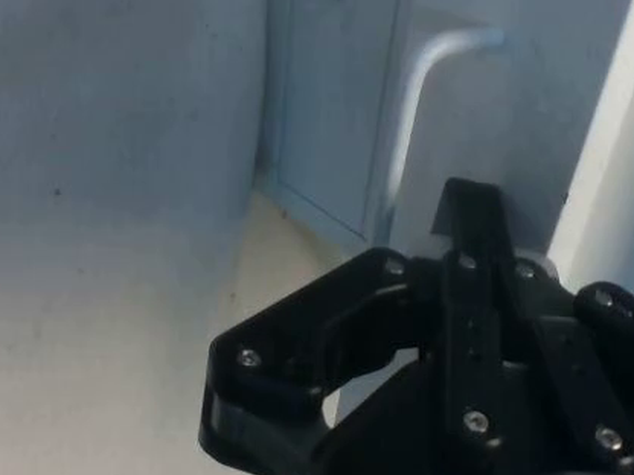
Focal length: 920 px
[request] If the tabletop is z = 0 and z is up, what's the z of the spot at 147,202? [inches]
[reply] 0.0 inches
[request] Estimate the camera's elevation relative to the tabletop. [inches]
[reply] 16.0 inches
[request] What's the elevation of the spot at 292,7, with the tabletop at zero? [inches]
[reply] 0.8 inches
